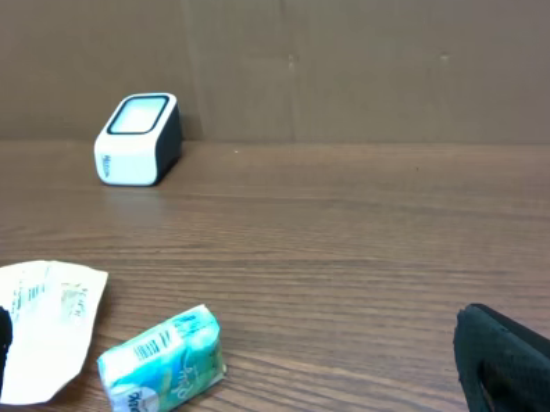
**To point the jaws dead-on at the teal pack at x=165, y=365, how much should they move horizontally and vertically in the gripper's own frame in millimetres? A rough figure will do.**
Roughly 45 millimeters to the left and 152 millimeters down.

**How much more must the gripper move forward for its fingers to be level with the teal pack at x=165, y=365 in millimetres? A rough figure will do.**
Around 122 millimeters to go.

